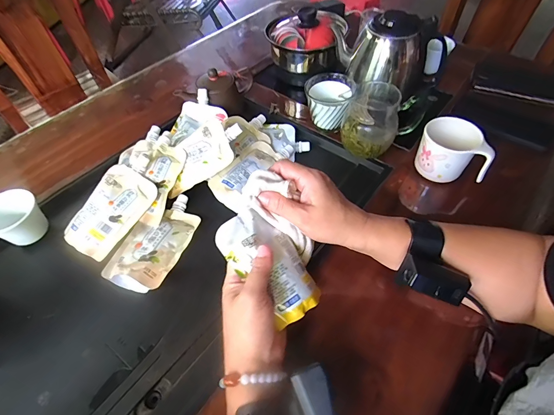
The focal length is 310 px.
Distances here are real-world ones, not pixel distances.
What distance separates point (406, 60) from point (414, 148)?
0.558 ft

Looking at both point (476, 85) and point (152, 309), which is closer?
point (152, 309)

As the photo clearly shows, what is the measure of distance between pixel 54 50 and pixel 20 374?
48.31 inches

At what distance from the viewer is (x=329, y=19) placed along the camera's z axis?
63.0cm

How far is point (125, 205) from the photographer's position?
434 mm

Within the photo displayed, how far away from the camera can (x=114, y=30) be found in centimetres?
185.8

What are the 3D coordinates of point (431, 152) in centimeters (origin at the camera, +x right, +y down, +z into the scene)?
(21.8, -7.8, 43.9)

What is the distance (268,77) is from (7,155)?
513 mm

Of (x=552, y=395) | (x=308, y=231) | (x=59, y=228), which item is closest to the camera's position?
(x=552, y=395)

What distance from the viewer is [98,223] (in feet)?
1.377

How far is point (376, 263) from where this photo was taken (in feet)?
1.219

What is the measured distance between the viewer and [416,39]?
0.516 metres

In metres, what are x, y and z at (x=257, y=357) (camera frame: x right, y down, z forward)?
(-0.018, 0.133, 0.277)

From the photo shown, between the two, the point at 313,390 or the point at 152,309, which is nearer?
the point at 313,390

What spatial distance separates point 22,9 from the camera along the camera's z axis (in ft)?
3.391

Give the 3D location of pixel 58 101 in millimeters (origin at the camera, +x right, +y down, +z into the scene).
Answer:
(-862, -420, 1228)

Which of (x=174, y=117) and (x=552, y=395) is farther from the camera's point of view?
(x=174, y=117)

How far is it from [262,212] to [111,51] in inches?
87.19

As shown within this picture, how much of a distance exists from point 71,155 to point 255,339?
475 millimetres

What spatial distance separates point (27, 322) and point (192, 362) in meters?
0.219

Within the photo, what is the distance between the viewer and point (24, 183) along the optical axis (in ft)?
1.617

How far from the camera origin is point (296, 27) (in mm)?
641

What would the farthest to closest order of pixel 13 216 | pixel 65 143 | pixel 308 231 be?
1. pixel 65 143
2. pixel 13 216
3. pixel 308 231
